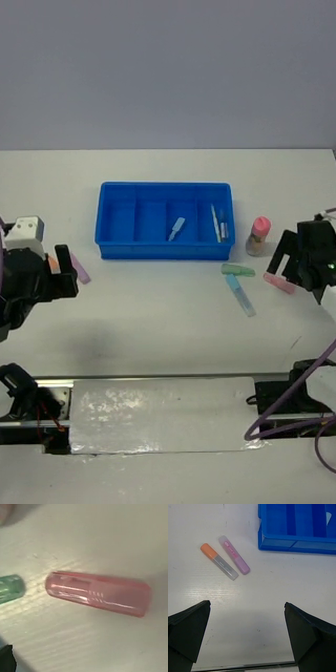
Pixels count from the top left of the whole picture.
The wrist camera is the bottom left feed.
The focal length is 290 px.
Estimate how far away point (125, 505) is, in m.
0.223
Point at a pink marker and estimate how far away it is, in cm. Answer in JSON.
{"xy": [97, 594], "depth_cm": 22.9}
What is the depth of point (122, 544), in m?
0.230
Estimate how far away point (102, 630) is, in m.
0.246
